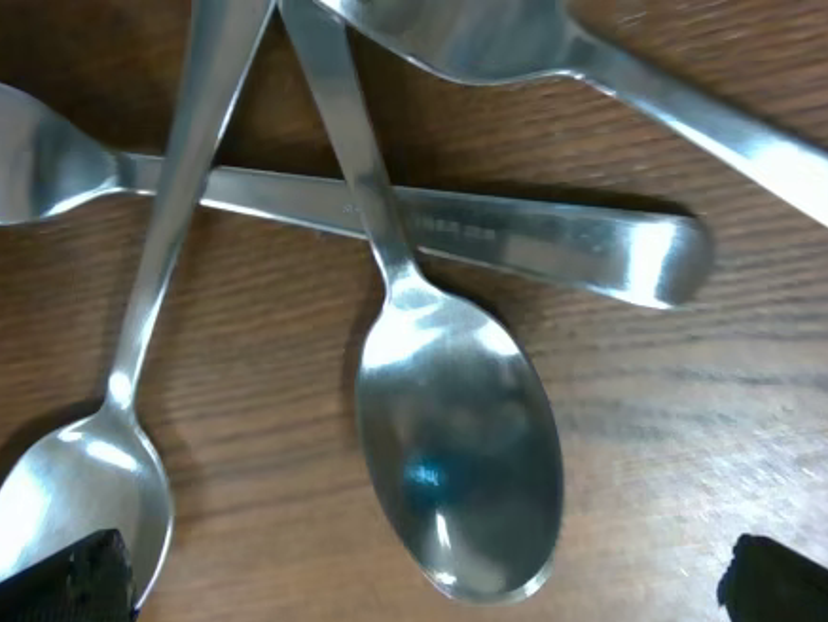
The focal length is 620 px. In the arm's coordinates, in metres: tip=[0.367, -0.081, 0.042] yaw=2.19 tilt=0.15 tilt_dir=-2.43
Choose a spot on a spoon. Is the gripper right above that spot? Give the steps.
Spoon: at (457, 427)
Where the gripper would land: (430, 460)
Error right in the image ~ 0.005 m
Error up in the image ~ 0.007 m
Image right, in the arm's axes = (cos(yaw), sin(yaw)) = (cos(2.19), sin(2.19)) = (-0.580, 0.814)
Image up, in the arm's axes = (-sin(yaw), cos(yaw)) = (-0.814, -0.580)
Move = error right * image right + error up * image up = 0.005 * (-0.580, 0.814) + 0.007 * (-0.814, -0.580) = (-0.009, 0.000) m
New position = tip + move = (0.367, -0.081) + (-0.009, 0.000) = (0.358, -0.081) m
Length of the move = sqrt((-0.009)**2 + 0.000**2) = 0.009 m
Lined up (within 0.02 m)? 0.009 < 0.02, so yes
